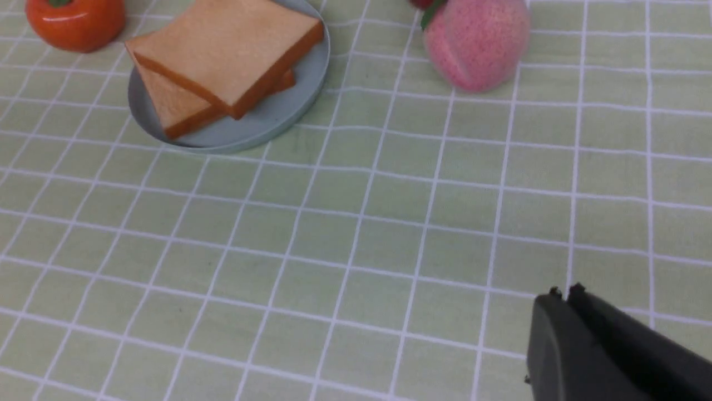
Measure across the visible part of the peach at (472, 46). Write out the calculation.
Physical span ≈ 7.5 cm
Opposite edges: (425, 46), (527, 46)
Apparent span = 527 - 425 = 102 px
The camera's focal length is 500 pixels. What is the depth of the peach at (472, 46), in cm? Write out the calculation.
Distance = focal length · physical span / apparent span = 500 · 7.5 / 102 = 36.8 cm
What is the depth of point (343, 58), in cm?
45.6
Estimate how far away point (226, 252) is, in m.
0.381
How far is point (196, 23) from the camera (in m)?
0.450
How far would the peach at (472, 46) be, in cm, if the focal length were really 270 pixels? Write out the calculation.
Distance = focal length · physical span / apparent span = 270 · 7.5 / 102 = 19.9 cm
